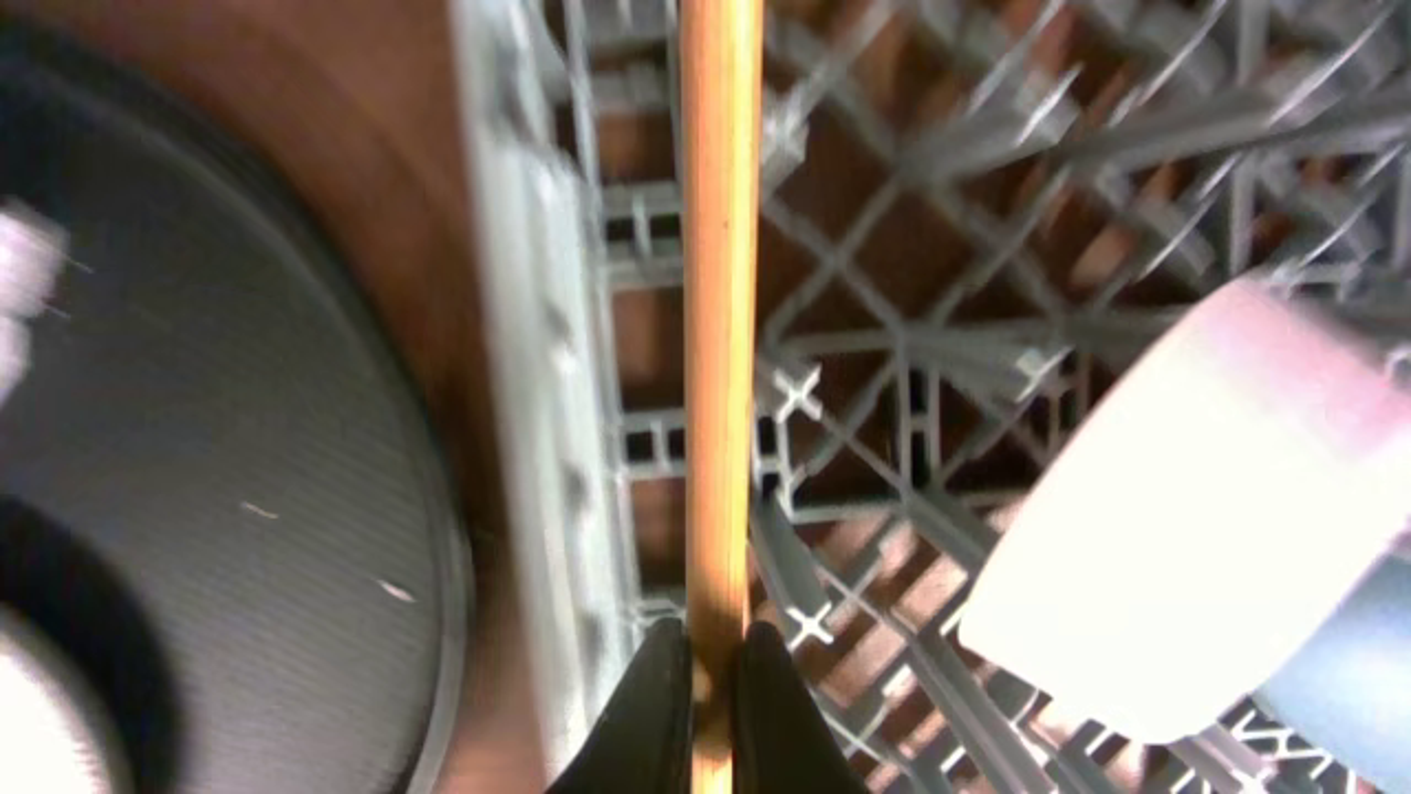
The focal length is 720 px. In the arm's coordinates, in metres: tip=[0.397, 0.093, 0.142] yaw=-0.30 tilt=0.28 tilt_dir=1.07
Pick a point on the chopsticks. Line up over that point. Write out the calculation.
Chopsticks: at (722, 263)
Where the gripper would land: (697, 657)
Gap right in the picture ≈ 0.002 m
Gap up in the picture ≈ 0.051 m
Picture right, in the arm's axes = (cos(yaw), sin(yaw)) = (cos(-0.30), sin(-0.30)) = (0.955, -0.296)
Picture up, in the arm's axes = (-sin(yaw), cos(yaw)) = (0.296, 0.955)
Move = gap right · picture right + gap up · picture up = 0.002 · (0.955, -0.296) + 0.051 · (0.296, 0.955) = (0.017, 0.048) m
Goal = tip + move = (0.397, 0.093) + (0.017, 0.048) = (0.414, 0.141) m
Distance to move = √(0.017² + 0.048²) = 0.051 m
Lined up to begin with (within 0.02 m)? 0.051 ≥ 0.02, so no
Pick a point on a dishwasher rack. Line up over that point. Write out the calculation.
Dishwasher rack: at (525, 331)
Where the gripper would land: (697, 657)
Gap right in the picture ≈ -0.032 m
Gap up in the picture ≈ 0.039 m
Picture right, in the arm's axes = (cos(yaw), sin(yaw)) = (cos(-0.30), sin(-0.30)) = (0.955, -0.296)
Picture up, in the arm's axes = (-sin(yaw), cos(yaw)) = (0.296, 0.955)
Move = gap right · picture right + gap up · picture up = -0.032 · (0.955, -0.296) + 0.039 · (0.296, 0.955) = (-0.019, 0.047) m
Goal = tip + move = (0.397, 0.093) + (-0.019, 0.047) = (0.378, 0.140) m
Distance to move = √((-0.019)² + 0.047²) = 0.051 m
Lined up to begin with (within 0.02 m)? 0.051 ≥ 0.02, so no
